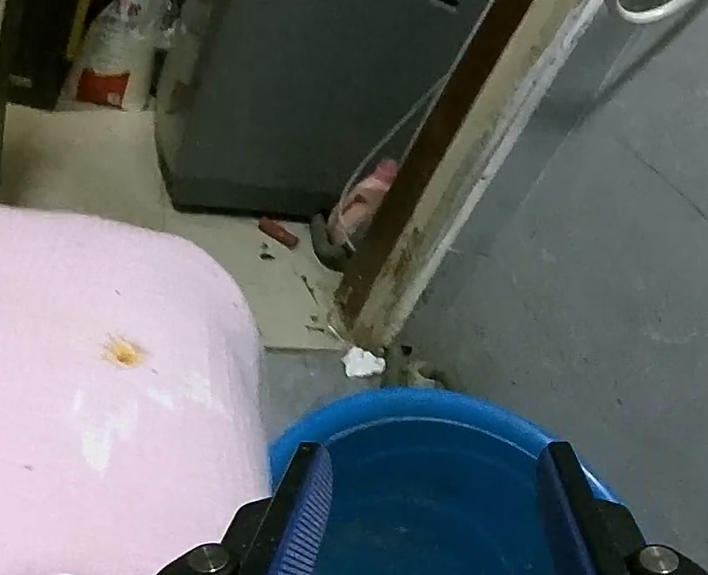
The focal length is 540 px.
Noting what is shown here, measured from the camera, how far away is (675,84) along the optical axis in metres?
0.594

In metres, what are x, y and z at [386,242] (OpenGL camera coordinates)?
(0.055, 0.078, -0.928)

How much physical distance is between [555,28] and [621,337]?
44.1 centimetres

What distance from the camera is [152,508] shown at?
12.9 cm

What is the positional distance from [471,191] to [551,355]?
0.280 m

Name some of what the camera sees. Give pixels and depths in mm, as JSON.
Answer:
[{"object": "small white scrap", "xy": [361, 361], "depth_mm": 957}, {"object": "grey appliance", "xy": [340, 21], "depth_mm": 912}, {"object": "blue plastic bucket", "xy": [452, 500], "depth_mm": 380}]

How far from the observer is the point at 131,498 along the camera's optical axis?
0.128 meters

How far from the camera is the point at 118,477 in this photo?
0.131 metres

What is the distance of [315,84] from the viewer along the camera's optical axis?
992mm

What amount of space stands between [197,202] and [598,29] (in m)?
0.838

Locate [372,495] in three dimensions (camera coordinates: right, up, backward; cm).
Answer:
(1.1, -15.6, -38.1)

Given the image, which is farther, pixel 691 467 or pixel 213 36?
pixel 213 36

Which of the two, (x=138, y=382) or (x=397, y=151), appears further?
(x=397, y=151)

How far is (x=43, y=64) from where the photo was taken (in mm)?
1137

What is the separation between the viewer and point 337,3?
0.885 m

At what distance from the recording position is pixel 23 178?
3.258ft

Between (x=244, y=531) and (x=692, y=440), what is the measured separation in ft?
2.071

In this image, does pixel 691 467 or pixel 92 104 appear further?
pixel 92 104
